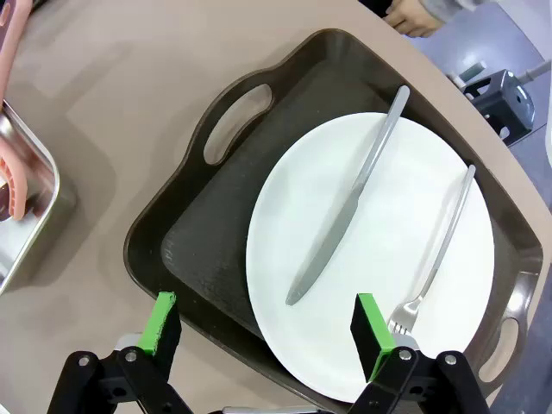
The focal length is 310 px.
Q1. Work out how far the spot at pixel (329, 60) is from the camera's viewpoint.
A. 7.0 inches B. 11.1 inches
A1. B.

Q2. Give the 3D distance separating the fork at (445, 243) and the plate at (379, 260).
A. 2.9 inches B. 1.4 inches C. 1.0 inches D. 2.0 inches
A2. A.

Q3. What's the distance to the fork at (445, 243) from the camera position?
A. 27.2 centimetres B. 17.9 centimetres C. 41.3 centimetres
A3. A.

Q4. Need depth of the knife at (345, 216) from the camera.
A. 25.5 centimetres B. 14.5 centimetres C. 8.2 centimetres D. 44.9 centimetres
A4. A.

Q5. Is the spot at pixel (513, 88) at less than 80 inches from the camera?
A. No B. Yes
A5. B.

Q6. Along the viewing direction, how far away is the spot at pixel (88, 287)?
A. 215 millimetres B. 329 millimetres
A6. A.

